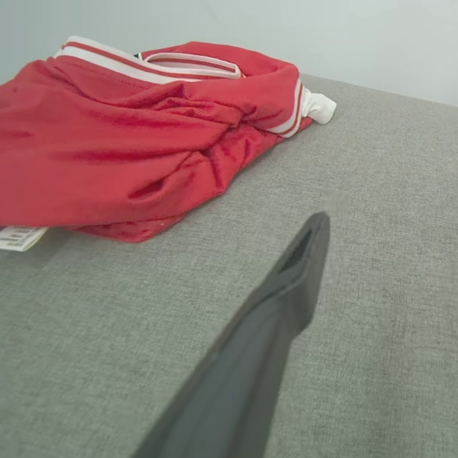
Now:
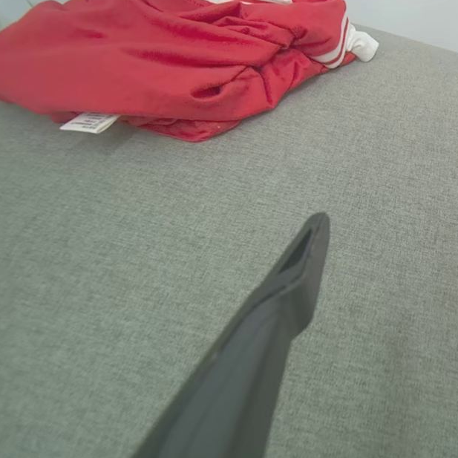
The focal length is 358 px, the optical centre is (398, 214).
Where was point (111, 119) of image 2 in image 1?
[40, 231]
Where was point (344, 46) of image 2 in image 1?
[299, 113]
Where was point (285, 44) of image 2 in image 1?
[234, 123]
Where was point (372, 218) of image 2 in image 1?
[334, 314]
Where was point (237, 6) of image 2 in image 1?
[180, 86]
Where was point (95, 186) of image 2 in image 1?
[24, 309]
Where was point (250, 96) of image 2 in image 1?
[197, 183]
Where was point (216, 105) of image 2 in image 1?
[157, 203]
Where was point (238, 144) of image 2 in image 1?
[186, 239]
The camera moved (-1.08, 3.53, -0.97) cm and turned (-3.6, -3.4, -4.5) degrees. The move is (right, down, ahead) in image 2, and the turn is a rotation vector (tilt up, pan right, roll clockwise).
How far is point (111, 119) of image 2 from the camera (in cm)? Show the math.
Match in image 1: (40, 231)
Lens distortion: too large to triangulate
Depth ≈ 18.5 cm
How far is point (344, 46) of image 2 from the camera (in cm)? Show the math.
Match in image 1: (299, 113)
Lens distortion: small
Corrected for the turn = (299, 113) rotated by (3.6, 3.4, 4.5) degrees = (329, 83)
Shift in y = 83 - 46 = 37 px
Pixels from centre = 83 - 214 = -131 px
Depth = (focal length · move down - pixels from centre · move ahead) / shift = (358 · 3.53 - (-131) · (-0.97)) / 37 = (1263.74 - 127.07) / 37 = 1136.67 / 37 = 30.7 cm
